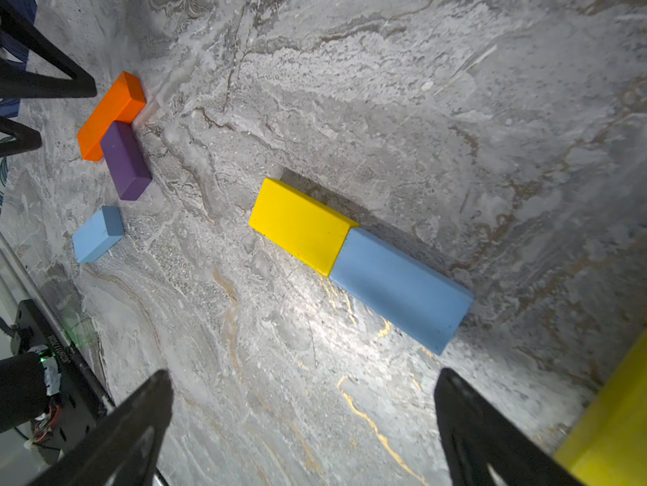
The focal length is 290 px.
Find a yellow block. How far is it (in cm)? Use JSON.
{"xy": [300, 225], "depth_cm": 15.9}
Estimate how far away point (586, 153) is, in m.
0.115
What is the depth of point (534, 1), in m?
0.125
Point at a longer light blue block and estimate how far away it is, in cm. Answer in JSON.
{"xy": [397, 289], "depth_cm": 13.3}
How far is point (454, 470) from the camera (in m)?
0.085
